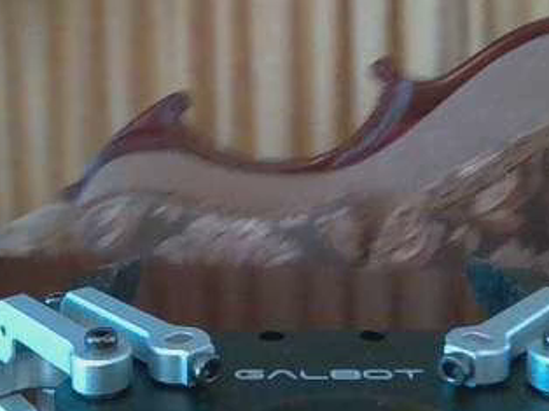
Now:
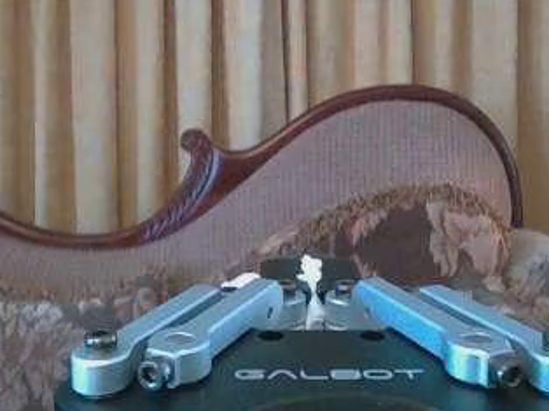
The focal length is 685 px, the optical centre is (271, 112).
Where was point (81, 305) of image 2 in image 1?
[286, 222]
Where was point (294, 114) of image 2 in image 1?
[475, 45]
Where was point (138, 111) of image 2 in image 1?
[316, 47]
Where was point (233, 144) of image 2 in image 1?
[414, 75]
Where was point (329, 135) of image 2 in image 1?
[523, 62]
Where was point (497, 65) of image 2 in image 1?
out of view
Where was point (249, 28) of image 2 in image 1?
out of view
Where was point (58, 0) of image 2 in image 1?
out of view
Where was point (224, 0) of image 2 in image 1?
out of view
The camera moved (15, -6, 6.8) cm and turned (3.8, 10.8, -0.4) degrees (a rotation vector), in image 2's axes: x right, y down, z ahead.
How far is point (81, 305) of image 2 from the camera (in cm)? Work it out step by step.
Same point in image 1: (286, 222)
Lens distortion: small
Corrected for the turn = (286, 222) rotated by (-3.8, -10.8, 0.4) degrees = (154, 271)
Shift in x = 154 - 81 = 73 px
Pixels from centre = 154 - 271 = -117 px
Depth = (focal length * move right - pixels from centre * move ahead) / shift = (685 * 15 - (-117) * 6.8) / 73 = (10275 - (-795.6)) / 73 = 11070.6 / 73 = 151.7 cm
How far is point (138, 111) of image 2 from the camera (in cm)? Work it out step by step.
Same point in image 1: (316, 47)
Lens distortion: small
Corrected for the turn = (316, 47) rotated by (-3.8, -10.8, 0.4) degrees = (187, 92)
Shift in x = 187 - 138 = 49 px
Pixels from centre = 187 - 271 = -84 px
Depth = (focal length * move right - pixels from centre * move ahead) / shift = (685 * 15 - (-84) * 6.8) / 49 = (10275 - (-571.2)) / 49 = 10846.2 / 49 = 221.4 cm
